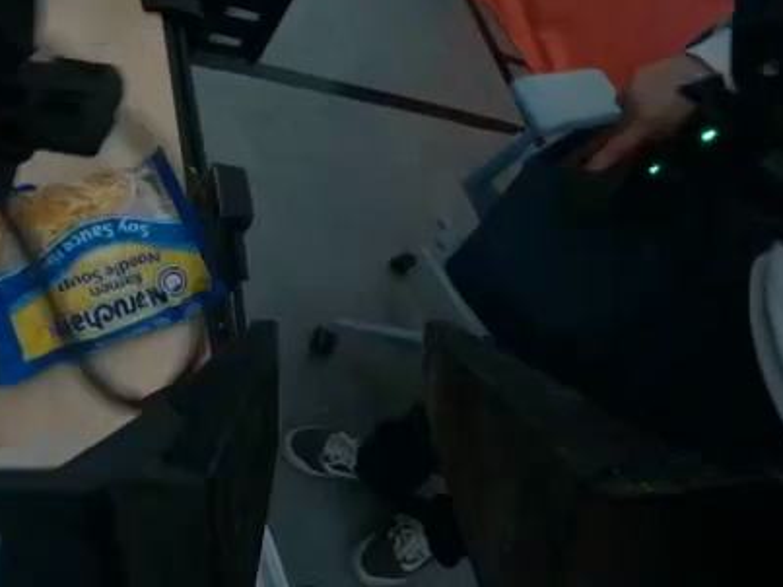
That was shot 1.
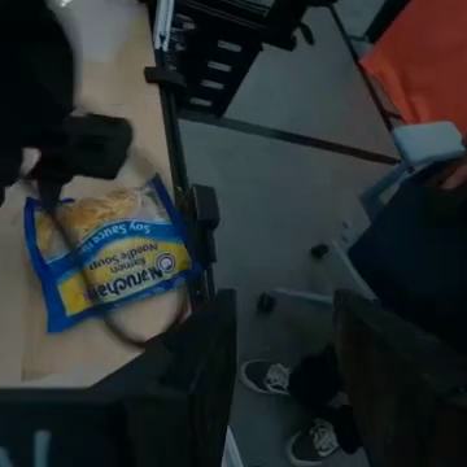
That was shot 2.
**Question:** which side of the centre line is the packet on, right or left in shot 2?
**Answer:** Left.

